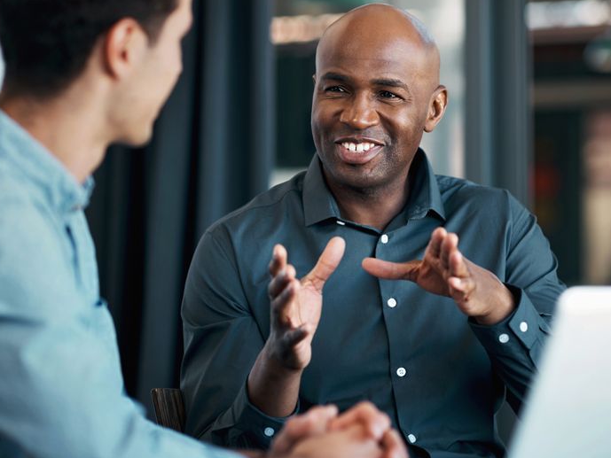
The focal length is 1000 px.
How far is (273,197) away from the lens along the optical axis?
1904 mm

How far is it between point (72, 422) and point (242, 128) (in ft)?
7.82

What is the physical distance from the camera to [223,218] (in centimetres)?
187

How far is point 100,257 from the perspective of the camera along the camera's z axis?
10.6 feet

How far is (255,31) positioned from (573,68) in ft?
21.2

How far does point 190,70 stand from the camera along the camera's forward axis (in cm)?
320

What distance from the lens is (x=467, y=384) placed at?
1.72 metres

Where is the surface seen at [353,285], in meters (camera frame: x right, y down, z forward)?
(0.09, 0.10, 1.78)

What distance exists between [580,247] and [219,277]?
25.8 ft

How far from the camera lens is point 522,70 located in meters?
3.38

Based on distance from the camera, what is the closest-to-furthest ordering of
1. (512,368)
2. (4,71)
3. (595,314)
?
(595,314) → (4,71) → (512,368)

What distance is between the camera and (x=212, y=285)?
1.75 metres

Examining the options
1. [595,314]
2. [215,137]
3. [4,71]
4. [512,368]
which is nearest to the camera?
[595,314]

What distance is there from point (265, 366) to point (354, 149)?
511mm

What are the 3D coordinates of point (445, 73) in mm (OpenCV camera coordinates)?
(488, -543, 3447)

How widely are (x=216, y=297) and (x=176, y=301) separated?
1.44 m

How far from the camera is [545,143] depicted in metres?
9.31

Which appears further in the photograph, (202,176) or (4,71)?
(202,176)

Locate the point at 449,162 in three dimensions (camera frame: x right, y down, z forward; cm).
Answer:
(50, -23, 342)

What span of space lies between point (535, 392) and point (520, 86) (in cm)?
262

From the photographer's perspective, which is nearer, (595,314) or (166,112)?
(595,314)

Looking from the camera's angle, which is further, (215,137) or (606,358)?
(215,137)

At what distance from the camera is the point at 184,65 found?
10.5 feet
